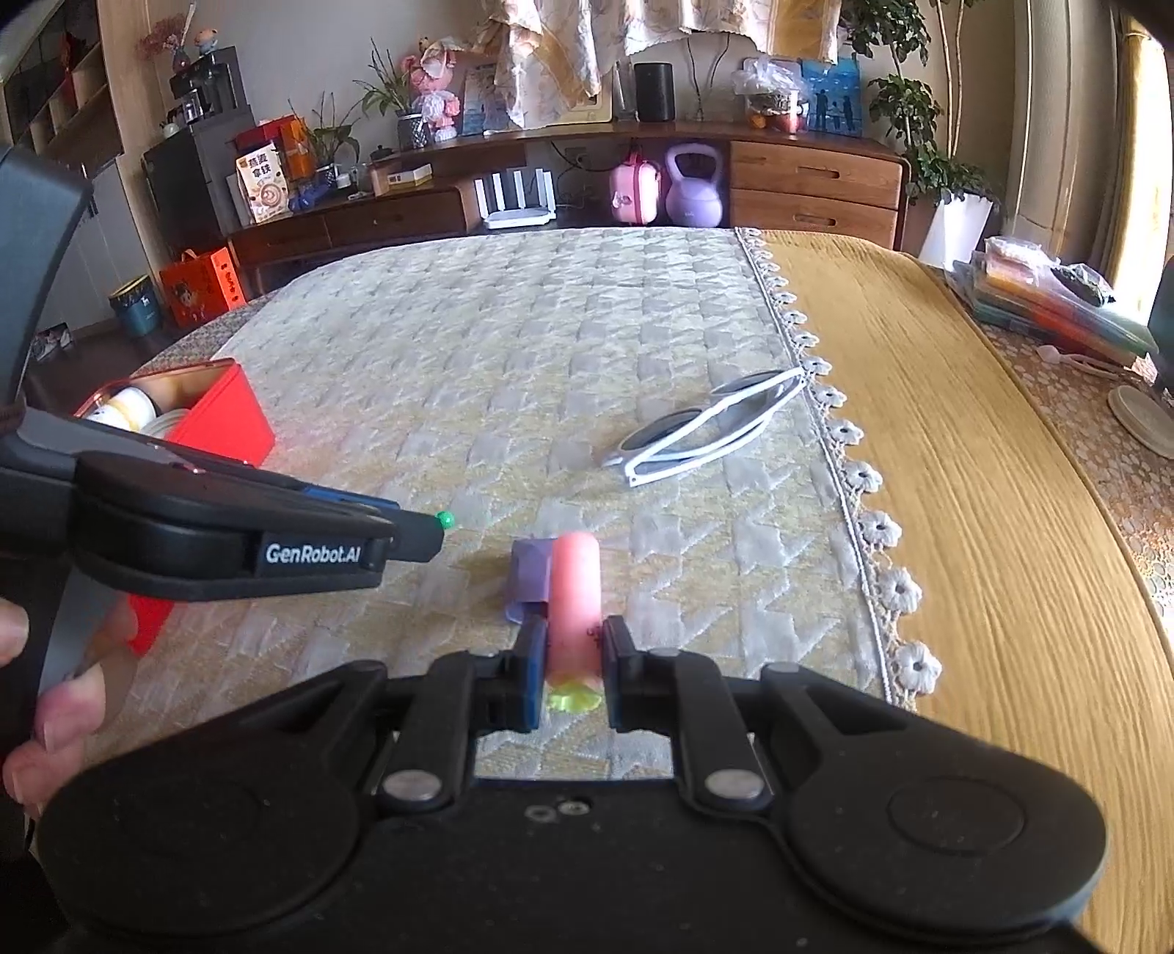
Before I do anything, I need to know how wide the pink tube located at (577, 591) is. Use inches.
Approx. 0.6 inches
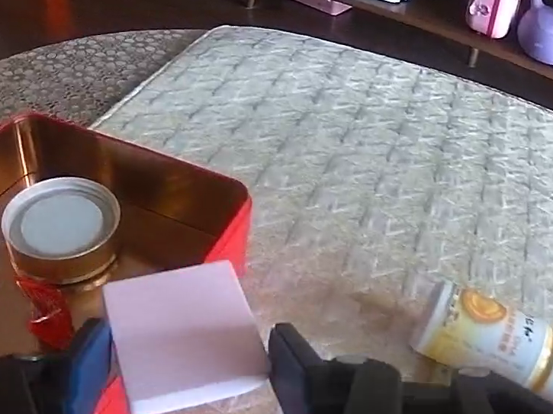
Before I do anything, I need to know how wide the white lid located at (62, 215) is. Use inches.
Approx. 3.0 inches
